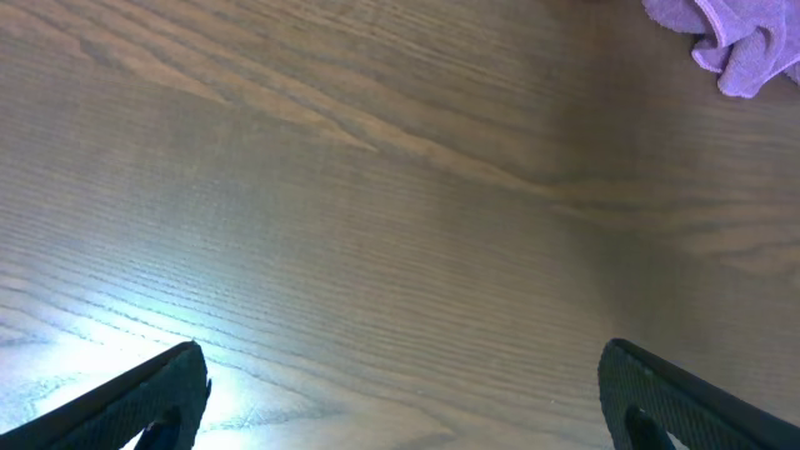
Input: wrist cam: the purple cloth at (748, 45) above or below the jaws' center line, how far
Use centimeters. No need to be exact.
Output: up: 7 cm
Input: Where does the purple cloth at (748, 45) sit laterally compared with the fingertips (centimeters)? No need to be exact.
Output: right: 27 cm
Input: How far is the purple cloth at (748, 45) from where the picture was taken (centimeters)? No need to be exact.
Output: about 31 cm
